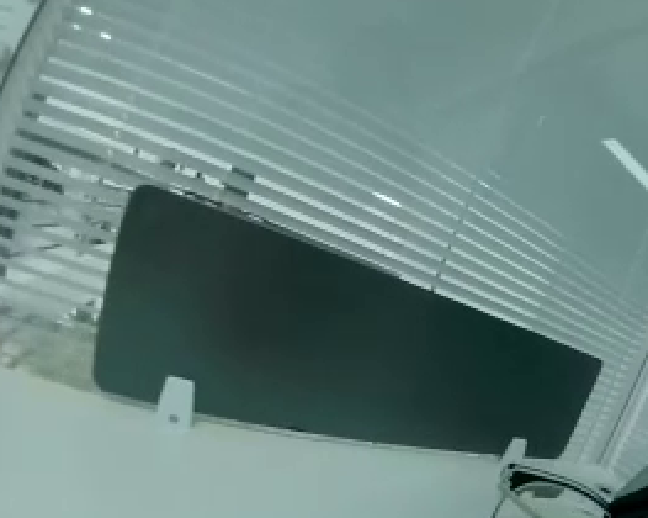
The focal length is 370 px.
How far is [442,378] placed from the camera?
0.51m

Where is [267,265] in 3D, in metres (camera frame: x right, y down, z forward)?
(-0.065, 0.007, 0.465)

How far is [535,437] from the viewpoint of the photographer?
55.2 cm

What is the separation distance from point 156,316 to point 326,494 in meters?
0.28

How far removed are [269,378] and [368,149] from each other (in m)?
0.32

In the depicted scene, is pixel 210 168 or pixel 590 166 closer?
pixel 210 168

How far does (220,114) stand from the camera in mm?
484

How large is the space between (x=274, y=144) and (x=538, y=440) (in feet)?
2.14

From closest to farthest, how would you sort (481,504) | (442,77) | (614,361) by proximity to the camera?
(481,504) < (442,77) < (614,361)

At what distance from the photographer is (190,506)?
320 millimetres

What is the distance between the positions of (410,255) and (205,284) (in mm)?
272

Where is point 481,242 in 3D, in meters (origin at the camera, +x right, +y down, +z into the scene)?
(0.239, -0.032, 0.555)

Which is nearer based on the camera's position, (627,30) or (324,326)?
(324,326)

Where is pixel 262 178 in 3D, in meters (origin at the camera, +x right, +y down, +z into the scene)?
(-0.077, -0.098, 0.498)

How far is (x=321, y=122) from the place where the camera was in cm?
50.6

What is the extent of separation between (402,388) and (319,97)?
0.41 m

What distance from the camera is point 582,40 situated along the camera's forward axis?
53.8 cm

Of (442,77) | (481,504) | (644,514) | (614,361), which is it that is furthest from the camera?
(614,361)

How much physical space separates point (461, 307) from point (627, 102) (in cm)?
54.3

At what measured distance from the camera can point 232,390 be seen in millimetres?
469

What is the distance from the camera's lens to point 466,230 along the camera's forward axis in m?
0.55

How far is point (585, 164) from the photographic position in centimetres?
56.4
